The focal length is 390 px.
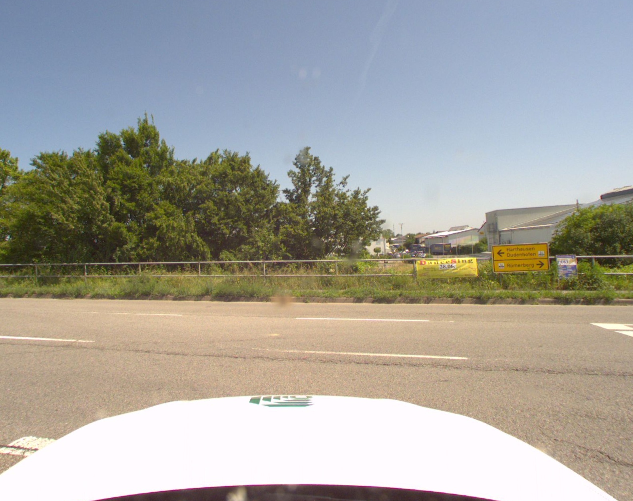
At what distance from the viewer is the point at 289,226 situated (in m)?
17.7

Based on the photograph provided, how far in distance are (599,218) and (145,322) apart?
90.4 feet

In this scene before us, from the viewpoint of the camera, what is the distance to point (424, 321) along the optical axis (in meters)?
8.54

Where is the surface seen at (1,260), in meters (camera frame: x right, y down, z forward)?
(-17.83, 0.55, 20.08)

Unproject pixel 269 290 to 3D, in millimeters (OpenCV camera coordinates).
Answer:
(-1690, 1365, 13286)

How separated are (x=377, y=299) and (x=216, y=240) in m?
10.9

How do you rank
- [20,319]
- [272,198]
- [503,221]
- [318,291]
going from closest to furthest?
[20,319] < [318,291] < [272,198] < [503,221]

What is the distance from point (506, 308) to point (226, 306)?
7651 millimetres

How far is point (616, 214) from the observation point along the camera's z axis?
25.5 meters

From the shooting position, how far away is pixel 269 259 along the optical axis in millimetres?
17613

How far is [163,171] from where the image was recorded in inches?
830

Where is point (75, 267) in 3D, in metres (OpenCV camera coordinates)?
(-12.47, 0.86, 18.76)

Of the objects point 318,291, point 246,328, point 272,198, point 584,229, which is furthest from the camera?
point 584,229

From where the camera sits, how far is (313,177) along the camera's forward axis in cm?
1941

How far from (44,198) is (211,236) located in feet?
32.0

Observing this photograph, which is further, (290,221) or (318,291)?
(290,221)

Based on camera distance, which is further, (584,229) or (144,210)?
(584,229)

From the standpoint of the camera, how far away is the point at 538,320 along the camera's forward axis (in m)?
8.83

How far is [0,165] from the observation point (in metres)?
22.7

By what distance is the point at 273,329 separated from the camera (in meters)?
7.86

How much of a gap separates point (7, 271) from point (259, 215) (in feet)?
46.8

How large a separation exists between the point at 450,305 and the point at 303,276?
6415 millimetres
